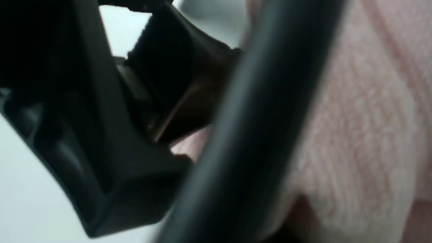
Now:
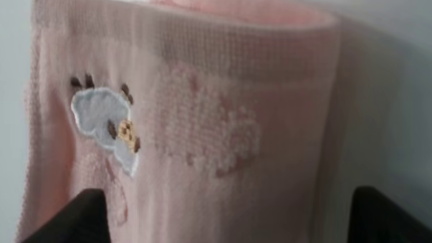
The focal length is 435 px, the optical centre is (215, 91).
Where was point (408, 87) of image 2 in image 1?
out of view
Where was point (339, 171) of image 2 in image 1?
out of view
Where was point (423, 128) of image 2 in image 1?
out of view
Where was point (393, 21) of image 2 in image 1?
out of view
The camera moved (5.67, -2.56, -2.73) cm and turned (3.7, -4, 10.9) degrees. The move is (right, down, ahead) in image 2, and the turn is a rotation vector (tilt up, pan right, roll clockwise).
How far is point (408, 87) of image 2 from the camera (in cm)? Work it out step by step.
In image 1: out of view, so can't triangulate
Estimated depth ≈ 11.2 cm
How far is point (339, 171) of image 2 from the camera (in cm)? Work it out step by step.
In image 1: out of view, so can't triangulate
Estimated depth ≈ 13.0 cm
